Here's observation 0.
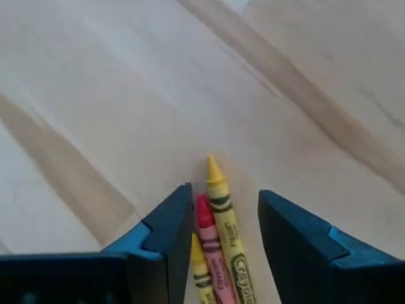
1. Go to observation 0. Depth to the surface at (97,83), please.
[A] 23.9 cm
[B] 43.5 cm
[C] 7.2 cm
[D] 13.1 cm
[D] 13.1 cm
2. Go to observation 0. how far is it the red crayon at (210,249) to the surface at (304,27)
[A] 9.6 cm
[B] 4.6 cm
[A] 9.6 cm
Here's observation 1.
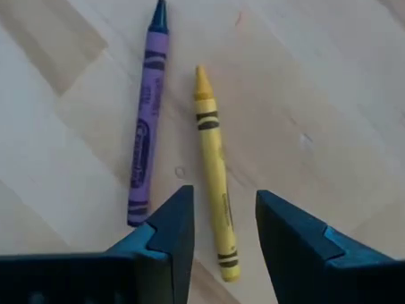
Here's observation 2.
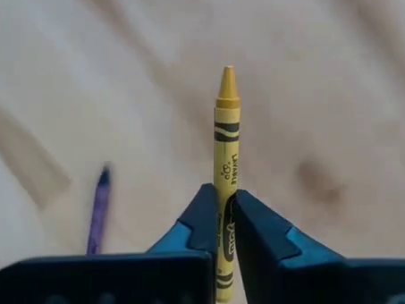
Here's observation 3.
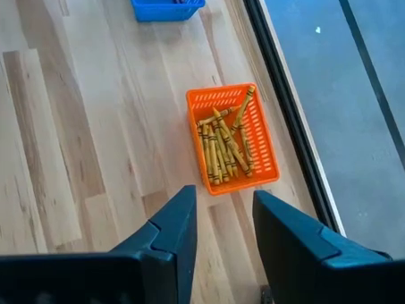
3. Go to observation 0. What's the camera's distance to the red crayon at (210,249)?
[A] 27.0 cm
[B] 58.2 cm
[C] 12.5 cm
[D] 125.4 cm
[C] 12.5 cm
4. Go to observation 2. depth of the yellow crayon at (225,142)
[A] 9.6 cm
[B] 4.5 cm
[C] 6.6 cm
[A] 9.6 cm
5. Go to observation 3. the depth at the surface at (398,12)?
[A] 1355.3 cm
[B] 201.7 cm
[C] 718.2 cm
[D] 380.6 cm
[B] 201.7 cm
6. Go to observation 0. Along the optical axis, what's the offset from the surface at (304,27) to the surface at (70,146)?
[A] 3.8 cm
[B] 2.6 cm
[A] 3.8 cm
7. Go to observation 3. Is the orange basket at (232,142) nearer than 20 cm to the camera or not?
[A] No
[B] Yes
[A] No
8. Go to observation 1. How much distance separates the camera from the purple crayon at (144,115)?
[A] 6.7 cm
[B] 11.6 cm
[B] 11.6 cm
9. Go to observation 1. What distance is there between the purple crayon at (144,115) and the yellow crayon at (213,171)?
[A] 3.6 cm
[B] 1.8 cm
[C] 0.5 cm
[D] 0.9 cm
[A] 3.6 cm
